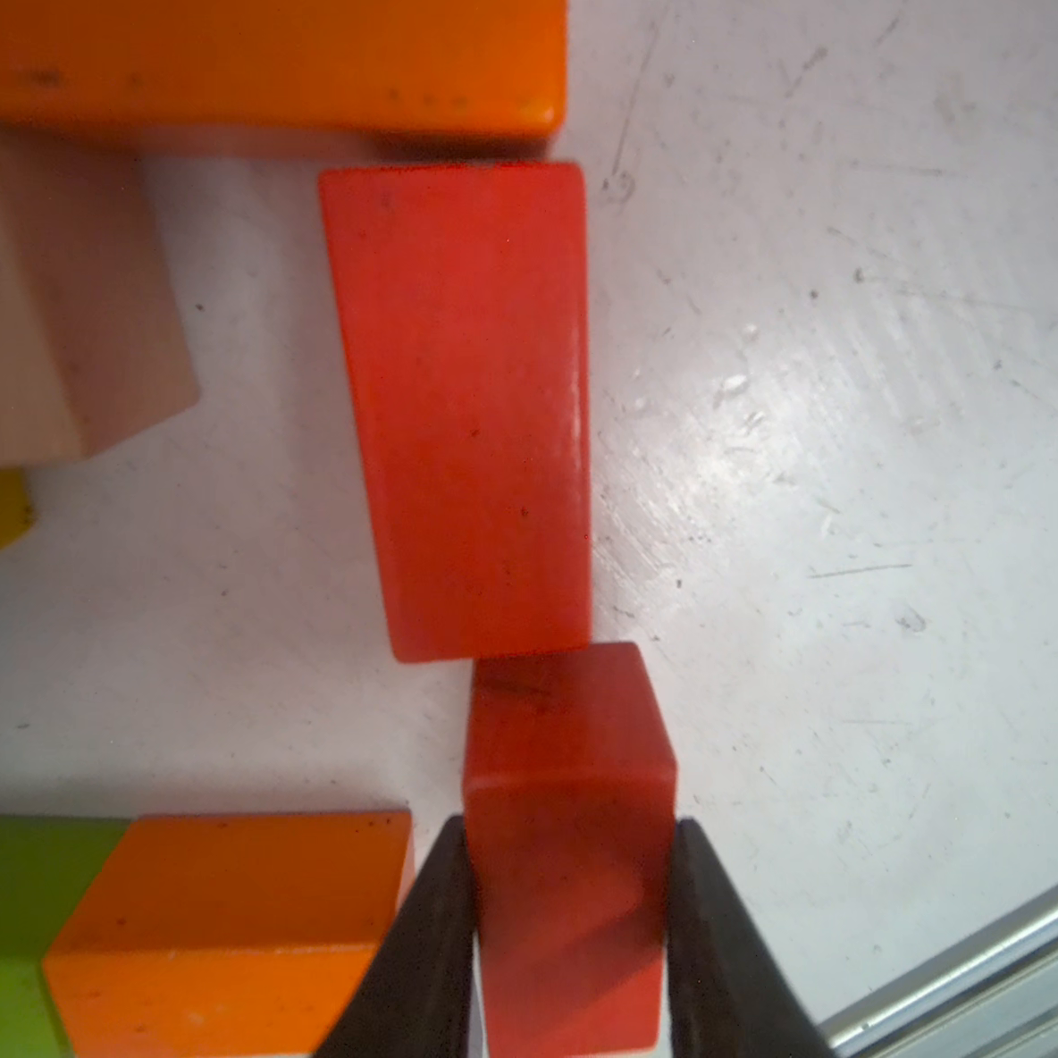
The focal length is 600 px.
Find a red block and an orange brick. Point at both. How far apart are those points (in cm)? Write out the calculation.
Red block: pixel (455, 247), depth ≈ 6.8 cm
Orange brick: pixel (133, 65), depth ≈ 6.0 cm
Gap in the image plane ≈ 3.4 cm
Depth gap = 6.8 − 6.0 = 0.8 cm
Total distance = √(gap in the image plane² + depth gap²) = √(3.4² + 0.8²) = 3.5 cm
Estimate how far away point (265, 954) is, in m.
0.11
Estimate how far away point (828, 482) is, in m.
0.12
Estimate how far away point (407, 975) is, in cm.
6.5
